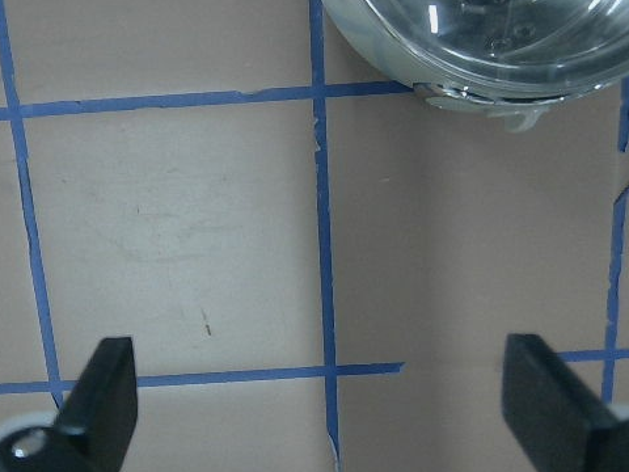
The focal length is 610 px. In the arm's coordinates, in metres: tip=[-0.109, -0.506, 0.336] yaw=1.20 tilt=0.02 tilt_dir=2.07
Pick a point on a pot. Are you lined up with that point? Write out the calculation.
Pot: at (509, 4)
Where the gripper would land: (292, 171)
Error right in the picture ~ 0.147 m
Error up in the picture ~ 0.118 m
Picture right, in the arm's axes = (cos(yaw), sin(yaw)) = (cos(1.20), sin(1.20)) = (0.362, 0.932)
Picture up, in the arm's axes = (-sin(yaw), cos(yaw)) = (-0.932, 0.362)
Move = error right * picture right + error up * picture up = 0.147 * (0.362, 0.932) + 0.118 * (-0.932, 0.362) = (-0.057, 0.180) m
Goal = tip + move = (-0.109, -0.506) + (-0.057, 0.180) = (-0.166, -0.326) m
Length of the move = sqrt((-0.057)**2 + 0.180**2) = 0.189 m
Lined up (within 0.02 m)? 0.189 >= 0.02, so no
